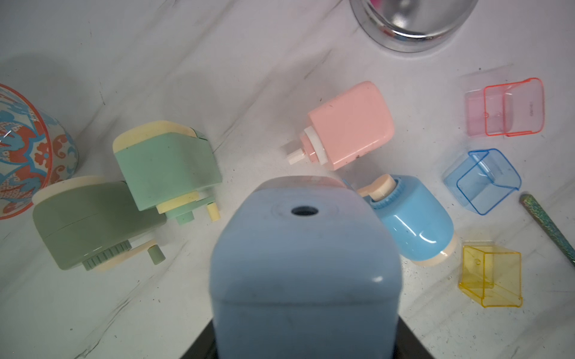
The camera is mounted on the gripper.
Which one is farther, camera-wise: the mint sharpener at (x=165, y=161) or point (x=164, y=225)?
(A) the mint sharpener at (x=165, y=161)
(B) point (x=164, y=225)
(B) point (x=164, y=225)
is point (x=175, y=293) behind point (x=127, y=240) depth-wise
(A) Yes
(B) No
(A) Yes
how far away is point (x=175, y=293) from the mint sharpener at (x=165, y=161)
(A) 17.7 centimetres
(B) 30.9 centimetres
(C) 10.2 centimetres
(A) 17.7 centimetres
Between point (x=266, y=14) and the dark green sharpener at (x=87, y=223), what's the distance?
(A) 39.6 centimetres
(B) 26.7 centimetres
(B) 26.7 centimetres
Let me know the depth of point (x=366, y=140).
(A) 11.9 centimetres
(B) 16.9 centimetres
(B) 16.9 centimetres
the depth at the dark green sharpener at (x=87, y=223)?
(A) 28.3 centimetres
(B) 17.0 centimetres
(B) 17.0 centimetres
Can you tell if point (x=266, y=14) is more than 60 centimetres away from the camera?
(A) Yes
(B) No
(B) No
